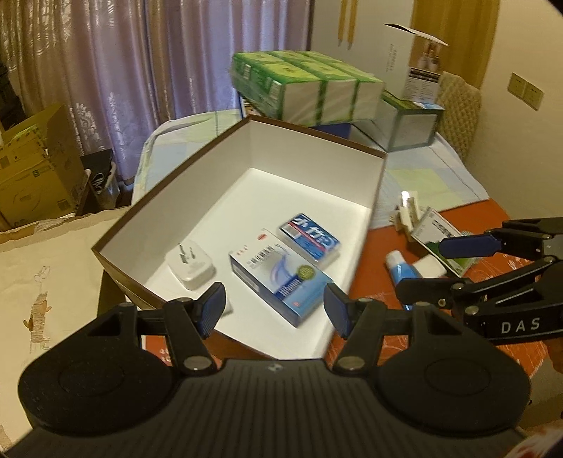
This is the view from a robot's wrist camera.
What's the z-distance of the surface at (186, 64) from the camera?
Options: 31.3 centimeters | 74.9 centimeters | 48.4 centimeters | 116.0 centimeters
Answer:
116.0 centimeters
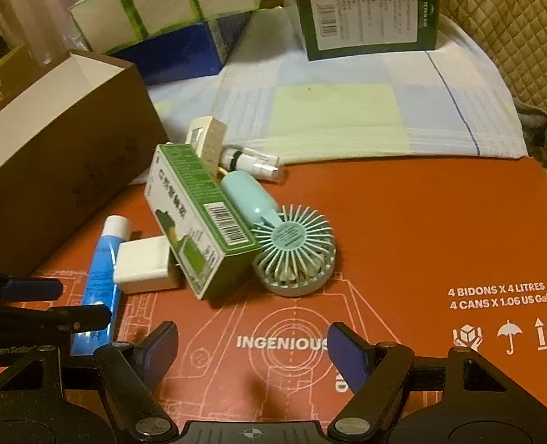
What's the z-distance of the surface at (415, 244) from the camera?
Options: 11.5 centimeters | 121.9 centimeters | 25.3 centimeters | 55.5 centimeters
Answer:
25.3 centimeters
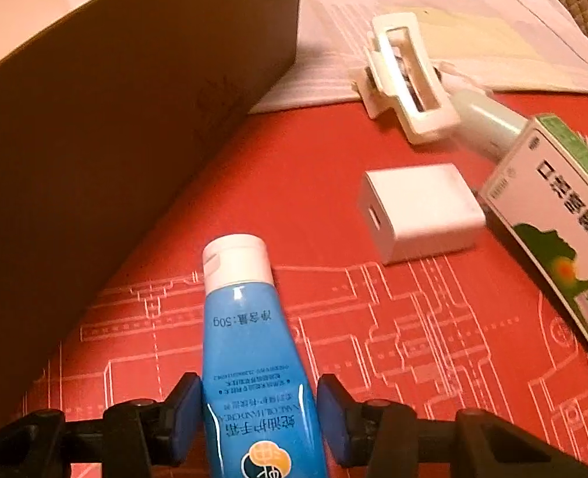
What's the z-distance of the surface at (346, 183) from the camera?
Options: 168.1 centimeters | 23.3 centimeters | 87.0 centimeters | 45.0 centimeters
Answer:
23.3 centimeters
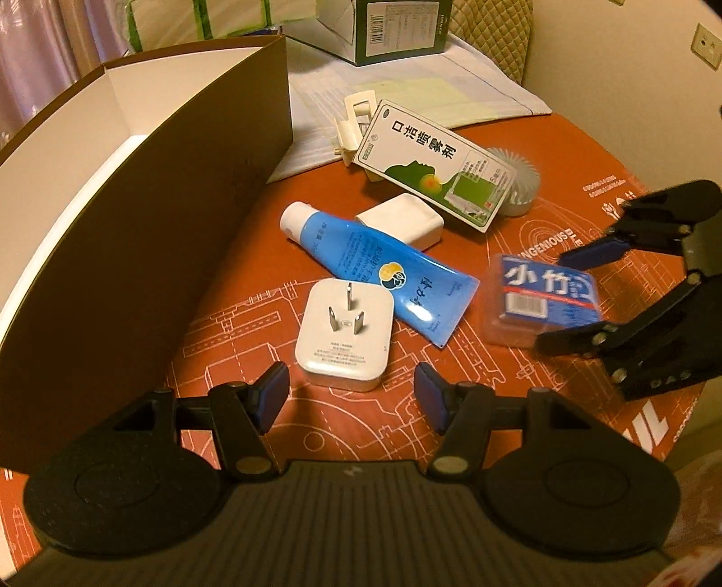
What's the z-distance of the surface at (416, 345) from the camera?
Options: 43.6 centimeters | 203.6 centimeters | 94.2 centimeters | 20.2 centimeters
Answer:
20.2 centimeters
